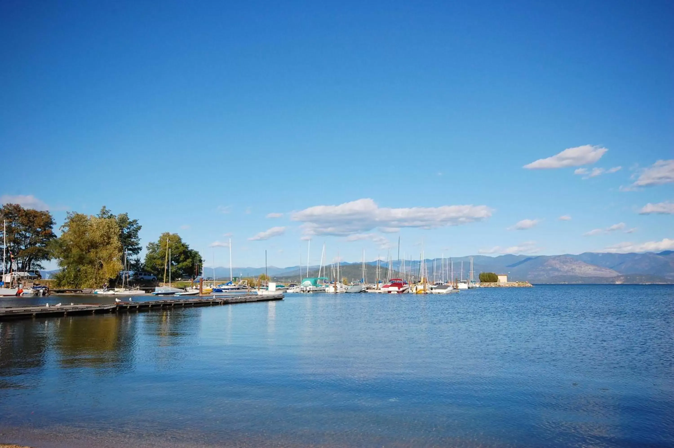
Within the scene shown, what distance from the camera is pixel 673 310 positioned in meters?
62.0

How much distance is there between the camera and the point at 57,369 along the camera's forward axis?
19.2m

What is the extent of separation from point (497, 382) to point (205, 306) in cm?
5615

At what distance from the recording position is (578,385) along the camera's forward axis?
18.3 metres

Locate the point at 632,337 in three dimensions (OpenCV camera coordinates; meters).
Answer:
(19.67, 7.54, 32.81)

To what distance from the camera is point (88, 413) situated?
13.6 meters

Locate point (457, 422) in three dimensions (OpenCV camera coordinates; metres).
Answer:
(3.29, 5.41, 13.41)

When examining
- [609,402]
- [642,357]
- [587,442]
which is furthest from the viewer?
[642,357]

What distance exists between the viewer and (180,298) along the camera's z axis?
75688mm

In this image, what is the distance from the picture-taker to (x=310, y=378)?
18.8 meters

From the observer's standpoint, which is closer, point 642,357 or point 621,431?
point 621,431

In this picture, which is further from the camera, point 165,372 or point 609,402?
point 165,372

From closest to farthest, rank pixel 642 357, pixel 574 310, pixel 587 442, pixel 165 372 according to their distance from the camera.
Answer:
pixel 587 442 < pixel 165 372 < pixel 642 357 < pixel 574 310

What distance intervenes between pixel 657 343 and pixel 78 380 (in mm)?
31079

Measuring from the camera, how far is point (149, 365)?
68.8ft

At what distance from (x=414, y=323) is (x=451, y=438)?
31270mm

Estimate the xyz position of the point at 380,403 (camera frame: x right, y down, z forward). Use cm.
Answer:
(134, 555, 1520)

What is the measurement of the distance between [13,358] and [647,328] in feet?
140

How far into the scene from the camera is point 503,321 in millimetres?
45781

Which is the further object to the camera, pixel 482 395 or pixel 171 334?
pixel 171 334

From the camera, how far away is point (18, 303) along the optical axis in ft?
188

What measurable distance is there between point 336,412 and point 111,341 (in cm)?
1895

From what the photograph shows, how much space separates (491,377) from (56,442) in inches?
587
